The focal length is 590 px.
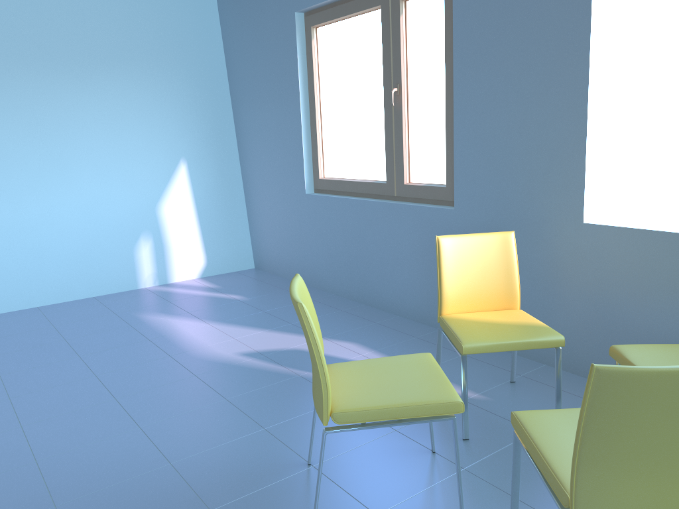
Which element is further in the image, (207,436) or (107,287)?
(107,287)

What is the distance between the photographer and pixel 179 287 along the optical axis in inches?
183

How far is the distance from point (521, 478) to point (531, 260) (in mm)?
1167

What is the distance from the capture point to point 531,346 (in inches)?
84.6

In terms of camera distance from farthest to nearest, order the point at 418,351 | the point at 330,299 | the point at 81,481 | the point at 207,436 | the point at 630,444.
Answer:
the point at 330,299 > the point at 418,351 > the point at 207,436 > the point at 81,481 > the point at 630,444

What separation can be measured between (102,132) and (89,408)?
2.55 meters

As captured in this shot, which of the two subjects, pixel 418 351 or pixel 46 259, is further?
pixel 46 259

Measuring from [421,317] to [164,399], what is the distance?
1571mm

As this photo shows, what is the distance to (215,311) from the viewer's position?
3988 millimetres

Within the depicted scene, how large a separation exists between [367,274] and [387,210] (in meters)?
0.50

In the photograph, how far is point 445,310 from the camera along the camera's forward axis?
2499 mm

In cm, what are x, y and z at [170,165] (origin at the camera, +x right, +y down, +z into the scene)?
(-137, -72, 477)

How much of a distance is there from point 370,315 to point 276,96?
1872mm

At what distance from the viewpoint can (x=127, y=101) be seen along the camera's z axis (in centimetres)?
457

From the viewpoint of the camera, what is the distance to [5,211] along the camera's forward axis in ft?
13.5

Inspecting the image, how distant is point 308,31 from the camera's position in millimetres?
4082

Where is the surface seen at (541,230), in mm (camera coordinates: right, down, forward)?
(943, -110, 2747)

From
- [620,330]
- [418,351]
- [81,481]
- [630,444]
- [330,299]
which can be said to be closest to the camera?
[630,444]

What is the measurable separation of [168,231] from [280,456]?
3008 mm

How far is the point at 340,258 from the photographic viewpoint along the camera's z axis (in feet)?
13.5

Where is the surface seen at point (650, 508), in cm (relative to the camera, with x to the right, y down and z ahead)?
(64, 52, 121)

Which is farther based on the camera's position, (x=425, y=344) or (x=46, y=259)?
(x=46, y=259)

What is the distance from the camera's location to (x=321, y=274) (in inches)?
171
